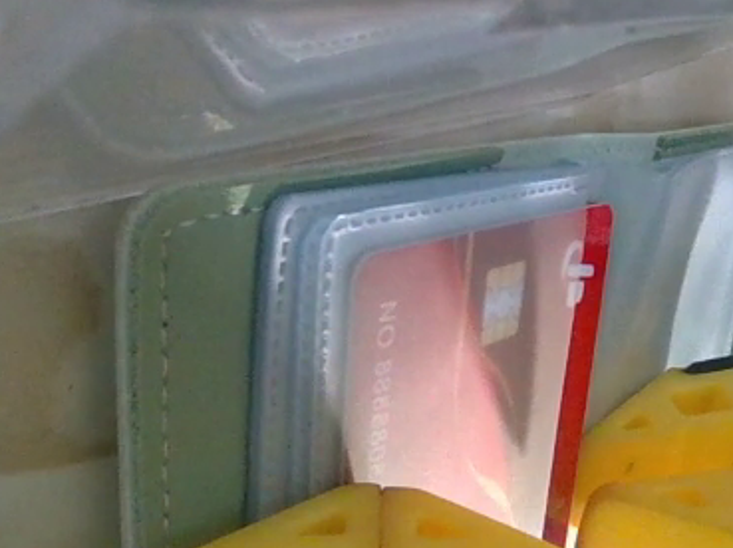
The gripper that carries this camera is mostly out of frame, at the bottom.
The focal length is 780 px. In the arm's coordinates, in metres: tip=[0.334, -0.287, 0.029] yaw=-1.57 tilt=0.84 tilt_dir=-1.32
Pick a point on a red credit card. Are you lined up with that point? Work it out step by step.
Red credit card: at (473, 326)
Spot straight below the gripper: (305, 484)
Error right in the image ≈ 0.017 m
Error up in the image ≈ 0.021 m
Image right, in the arm's axes = (cos(yaw), sin(yaw)) = (cos(-1.57), sin(-1.57)) = (0.001, -1.000)
Image up, in the arm's axes = (-sin(yaw), cos(yaw)) = (1.000, 0.001)
Move = error right * image right + error up * image up = 0.017 * (0.001, -1.000) + 0.021 * (1.000, 0.001) = (0.021, -0.017) m
Target = tip + move = (0.334, -0.287) + (0.021, -0.017) = (0.355, -0.304) m
Length of the move = sqrt(0.021^2 + (-0.017)^2) = 0.027 m
Lined up (within 0.02 m)? 0.027 >= 0.02, so no
